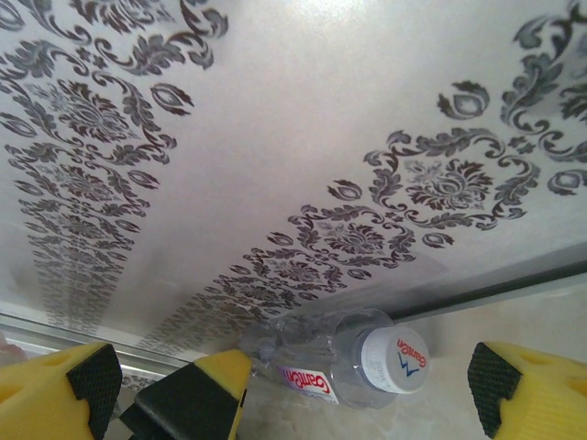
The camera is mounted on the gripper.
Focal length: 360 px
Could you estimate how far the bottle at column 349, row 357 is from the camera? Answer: About 192mm from the camera.
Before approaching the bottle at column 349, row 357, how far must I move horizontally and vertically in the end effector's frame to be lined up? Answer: Shift 30mm to the right and 76mm down.
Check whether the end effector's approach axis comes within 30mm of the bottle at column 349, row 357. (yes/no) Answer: no
